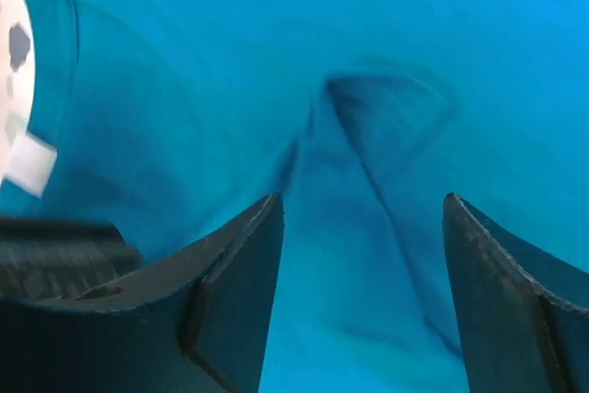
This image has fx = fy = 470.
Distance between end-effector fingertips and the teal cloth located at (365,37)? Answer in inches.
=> around 2.9 in
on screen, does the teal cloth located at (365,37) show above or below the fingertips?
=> above
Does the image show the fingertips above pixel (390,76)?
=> no
